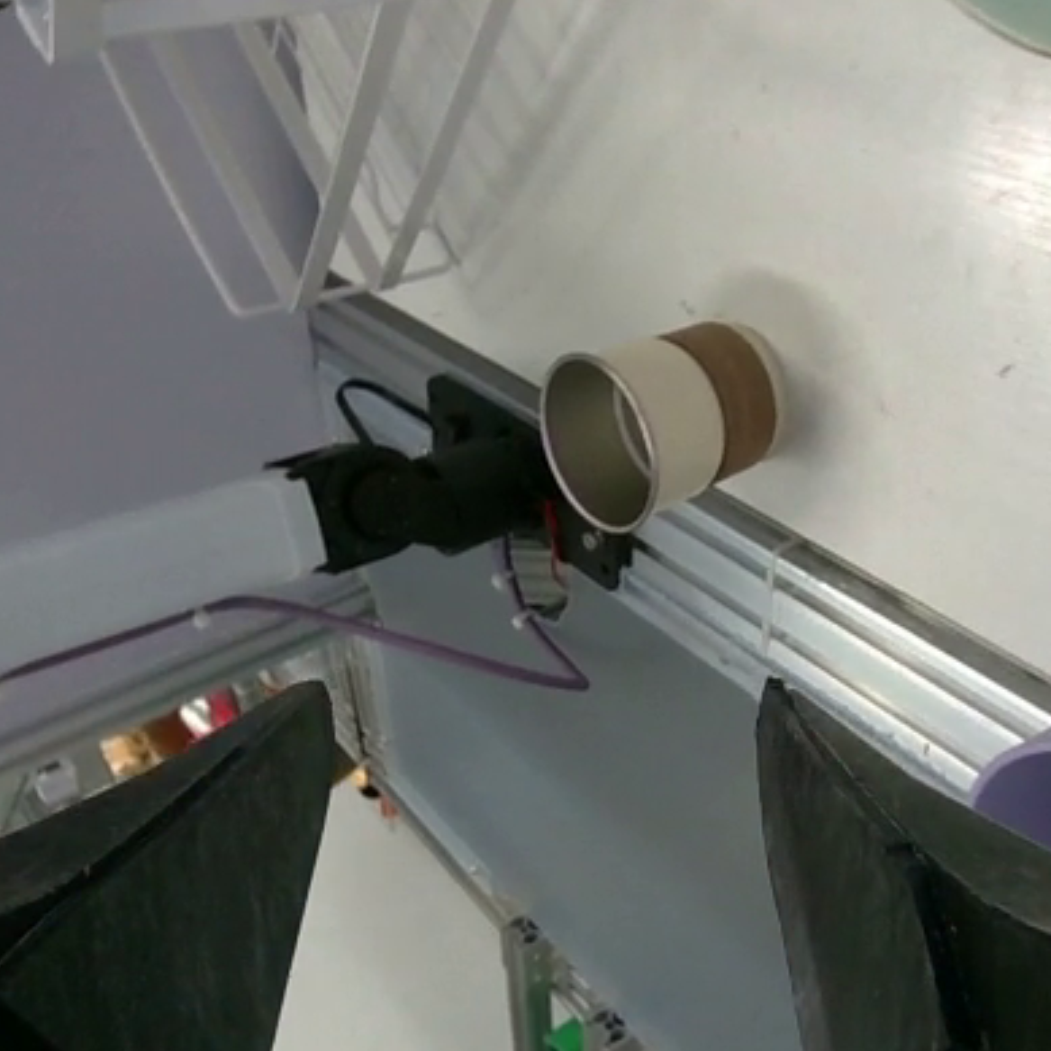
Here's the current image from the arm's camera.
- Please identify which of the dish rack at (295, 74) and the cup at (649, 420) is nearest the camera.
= cup
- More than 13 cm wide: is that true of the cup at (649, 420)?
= No.
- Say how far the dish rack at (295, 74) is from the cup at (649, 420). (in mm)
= 445
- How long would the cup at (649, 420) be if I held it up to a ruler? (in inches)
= 4.1
